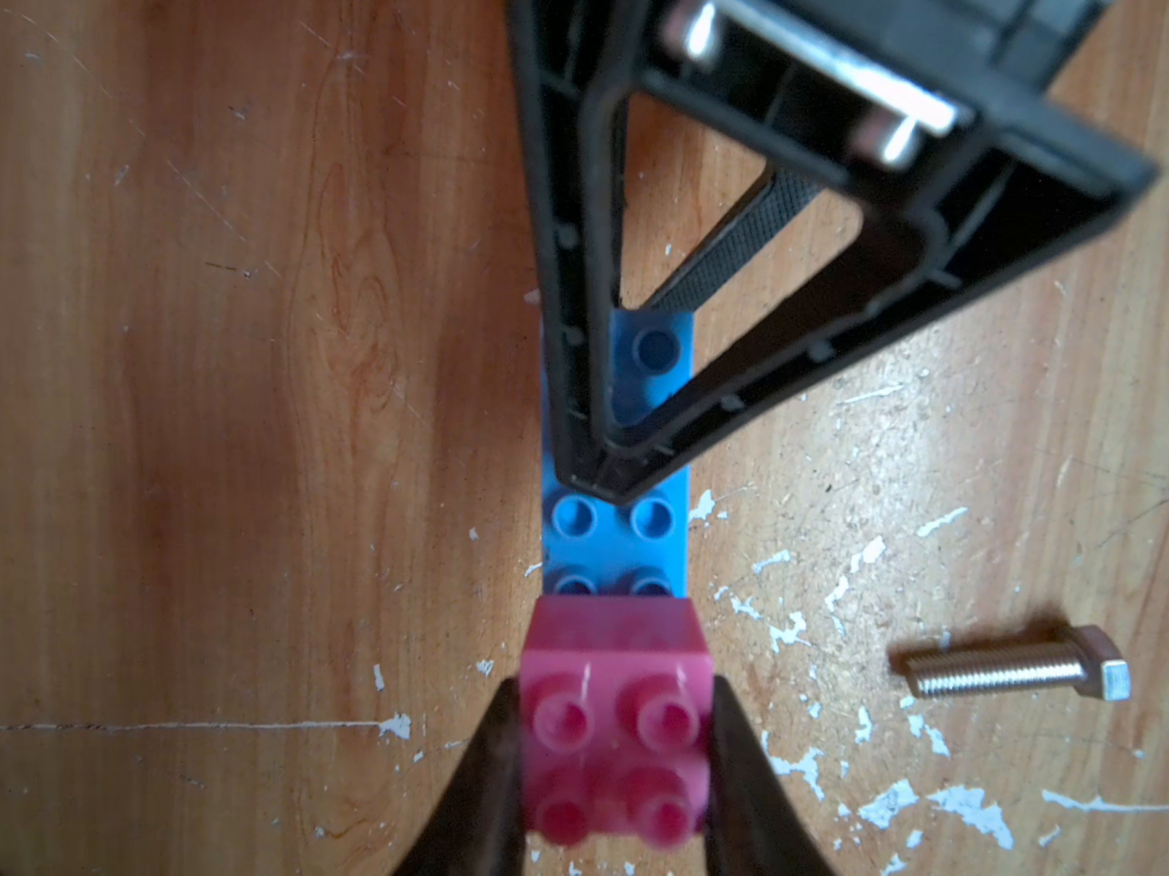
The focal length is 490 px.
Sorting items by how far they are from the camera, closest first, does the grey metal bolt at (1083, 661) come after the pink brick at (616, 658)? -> Yes
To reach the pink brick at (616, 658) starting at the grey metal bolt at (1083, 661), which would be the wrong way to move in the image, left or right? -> Right
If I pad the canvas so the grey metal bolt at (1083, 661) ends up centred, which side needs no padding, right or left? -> Left
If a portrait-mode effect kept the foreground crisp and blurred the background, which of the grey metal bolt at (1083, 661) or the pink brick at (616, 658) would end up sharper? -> The pink brick
